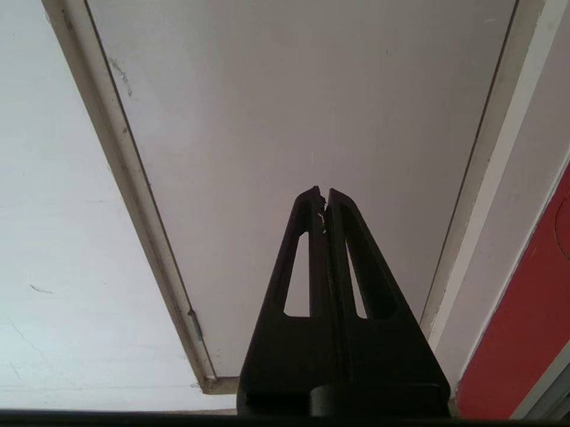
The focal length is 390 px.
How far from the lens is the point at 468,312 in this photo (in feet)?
2.583

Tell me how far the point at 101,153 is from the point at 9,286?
0.395 m

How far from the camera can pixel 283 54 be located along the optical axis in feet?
1.605

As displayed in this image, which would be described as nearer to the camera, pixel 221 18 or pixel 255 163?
pixel 221 18

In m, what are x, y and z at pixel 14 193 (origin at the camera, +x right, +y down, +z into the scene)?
(-0.413, -0.031, 0.591)

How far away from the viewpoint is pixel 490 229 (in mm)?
639

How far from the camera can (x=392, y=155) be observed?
585 mm

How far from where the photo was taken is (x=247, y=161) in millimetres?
589

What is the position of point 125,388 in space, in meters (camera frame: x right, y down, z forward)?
(-0.416, 0.457, 1.002)

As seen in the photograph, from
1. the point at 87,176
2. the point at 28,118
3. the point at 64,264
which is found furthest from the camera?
the point at 64,264

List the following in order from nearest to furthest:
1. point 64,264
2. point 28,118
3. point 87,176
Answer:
point 28,118
point 87,176
point 64,264

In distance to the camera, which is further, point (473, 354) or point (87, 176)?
point (473, 354)

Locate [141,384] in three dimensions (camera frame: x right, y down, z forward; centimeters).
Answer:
(-36.9, 43.7, 98.4)

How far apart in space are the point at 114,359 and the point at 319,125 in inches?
29.09

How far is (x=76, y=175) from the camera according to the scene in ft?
1.872

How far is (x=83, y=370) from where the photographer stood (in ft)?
3.071

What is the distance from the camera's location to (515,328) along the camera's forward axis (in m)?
0.700

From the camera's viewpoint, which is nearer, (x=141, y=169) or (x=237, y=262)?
(x=141, y=169)

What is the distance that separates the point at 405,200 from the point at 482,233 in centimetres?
14.3

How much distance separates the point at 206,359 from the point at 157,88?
69.8cm

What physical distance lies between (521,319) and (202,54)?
0.680 m

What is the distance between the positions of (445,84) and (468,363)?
693 mm

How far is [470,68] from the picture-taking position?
504 mm
